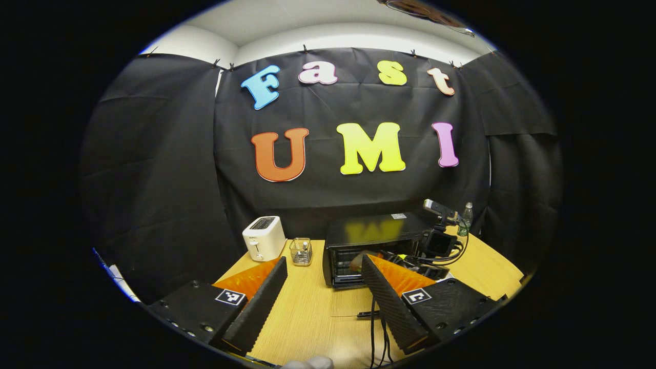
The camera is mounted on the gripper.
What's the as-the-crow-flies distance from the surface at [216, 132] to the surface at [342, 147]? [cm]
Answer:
I get 71.4 cm.
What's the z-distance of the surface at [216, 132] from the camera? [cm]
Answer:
Roughly 72.7 cm.
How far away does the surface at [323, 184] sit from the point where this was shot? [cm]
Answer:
Estimated at 76.0 cm.
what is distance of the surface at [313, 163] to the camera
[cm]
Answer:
The camera is 75.4 cm from the surface at [313, 163].
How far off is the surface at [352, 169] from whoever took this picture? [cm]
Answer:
Estimated at 75.2 cm.
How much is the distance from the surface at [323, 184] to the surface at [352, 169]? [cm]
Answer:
Roughly 15.9 cm.
